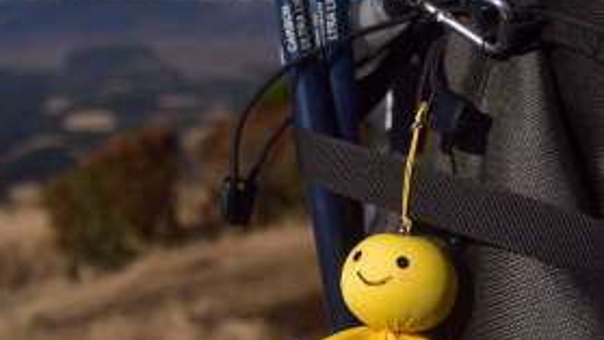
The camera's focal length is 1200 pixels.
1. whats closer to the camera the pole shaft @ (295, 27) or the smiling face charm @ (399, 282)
the smiling face charm
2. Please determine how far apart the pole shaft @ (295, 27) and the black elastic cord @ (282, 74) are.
approximately 2.4cm
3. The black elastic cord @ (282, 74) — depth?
approximately 58.0cm
